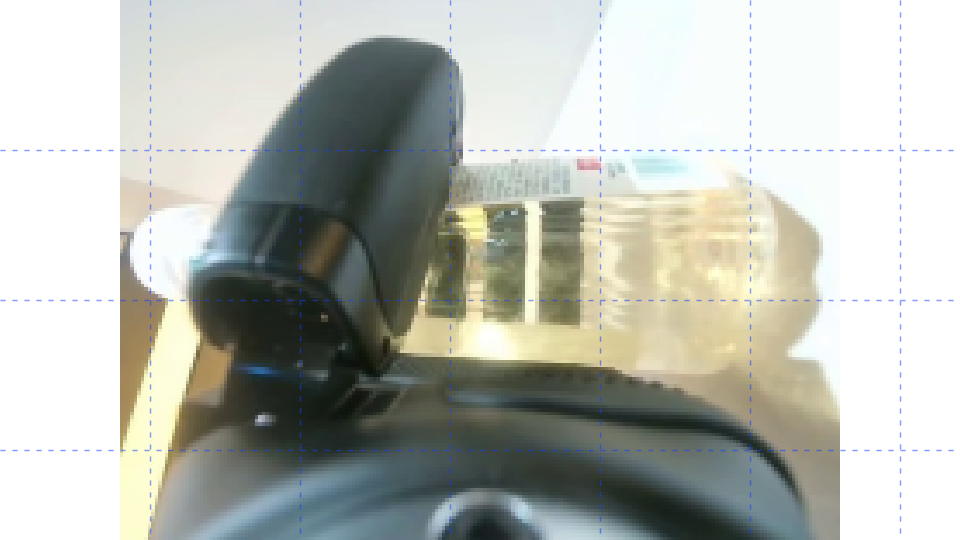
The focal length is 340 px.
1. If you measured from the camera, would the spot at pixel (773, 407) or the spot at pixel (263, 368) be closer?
the spot at pixel (263, 368)
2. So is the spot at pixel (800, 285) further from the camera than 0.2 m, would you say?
no
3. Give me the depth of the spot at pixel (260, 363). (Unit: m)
0.057 m
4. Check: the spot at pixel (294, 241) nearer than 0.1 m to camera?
yes
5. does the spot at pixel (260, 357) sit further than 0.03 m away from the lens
yes
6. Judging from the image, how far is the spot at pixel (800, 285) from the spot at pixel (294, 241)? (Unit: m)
0.121 m
